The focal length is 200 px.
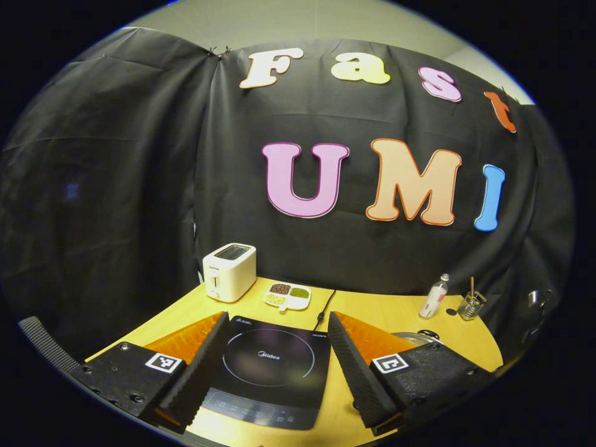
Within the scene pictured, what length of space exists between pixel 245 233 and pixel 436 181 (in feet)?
2.532

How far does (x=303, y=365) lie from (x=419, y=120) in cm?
88.7

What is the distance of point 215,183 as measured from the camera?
80.7 centimetres

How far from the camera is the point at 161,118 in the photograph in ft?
1.869

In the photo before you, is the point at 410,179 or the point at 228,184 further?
the point at 228,184

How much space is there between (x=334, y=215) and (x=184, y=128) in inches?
31.37

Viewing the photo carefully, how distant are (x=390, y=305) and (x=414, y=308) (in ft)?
0.334

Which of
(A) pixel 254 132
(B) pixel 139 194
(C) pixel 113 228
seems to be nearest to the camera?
(C) pixel 113 228

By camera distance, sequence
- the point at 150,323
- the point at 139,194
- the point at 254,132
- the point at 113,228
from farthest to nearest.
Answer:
the point at 254,132, the point at 139,194, the point at 113,228, the point at 150,323

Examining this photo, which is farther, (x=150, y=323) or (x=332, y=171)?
(x=332, y=171)

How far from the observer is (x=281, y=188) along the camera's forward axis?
2.395 ft

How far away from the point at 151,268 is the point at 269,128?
2.731 feet

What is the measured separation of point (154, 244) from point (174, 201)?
0.237 m

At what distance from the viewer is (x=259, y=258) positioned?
32.01 inches

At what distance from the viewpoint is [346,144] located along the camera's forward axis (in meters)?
0.622

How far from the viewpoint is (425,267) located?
63.1cm

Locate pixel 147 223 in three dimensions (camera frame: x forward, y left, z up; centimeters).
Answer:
(63.7, 60.4, 0.2)

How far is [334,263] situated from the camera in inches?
28.71

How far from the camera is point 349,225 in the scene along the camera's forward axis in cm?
68.4

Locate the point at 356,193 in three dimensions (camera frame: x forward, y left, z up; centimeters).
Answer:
(65.0, -19.8, 11.6)

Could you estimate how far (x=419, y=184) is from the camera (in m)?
0.565

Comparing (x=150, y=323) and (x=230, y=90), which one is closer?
(x=150, y=323)

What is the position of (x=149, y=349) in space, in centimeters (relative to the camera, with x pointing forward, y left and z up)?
(6.0, 7.5, -7.4)
